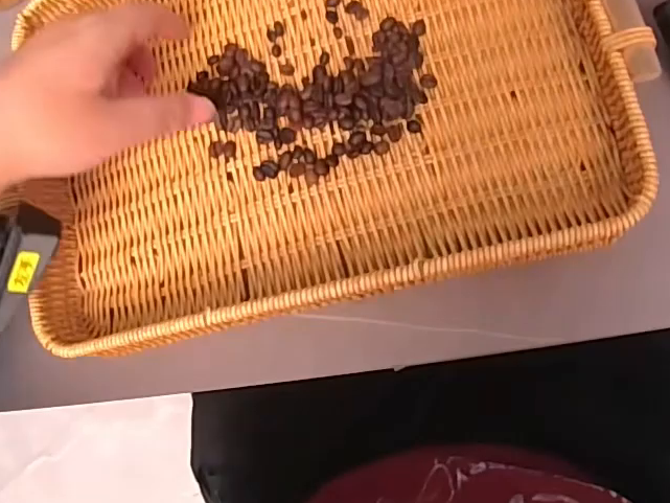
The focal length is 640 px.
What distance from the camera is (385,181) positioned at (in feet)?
1.137

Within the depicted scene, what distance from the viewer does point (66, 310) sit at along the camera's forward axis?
381 millimetres

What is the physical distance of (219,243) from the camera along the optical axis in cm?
37.1

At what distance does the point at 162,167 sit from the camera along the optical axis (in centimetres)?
38.6

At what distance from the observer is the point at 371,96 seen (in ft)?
1.122

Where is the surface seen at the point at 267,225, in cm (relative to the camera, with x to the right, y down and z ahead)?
(-3.8, -1.5, 36.3)

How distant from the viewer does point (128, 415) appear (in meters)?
1.271

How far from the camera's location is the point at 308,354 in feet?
1.170

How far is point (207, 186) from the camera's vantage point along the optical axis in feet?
1.233

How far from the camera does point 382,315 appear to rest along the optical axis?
0.344 m
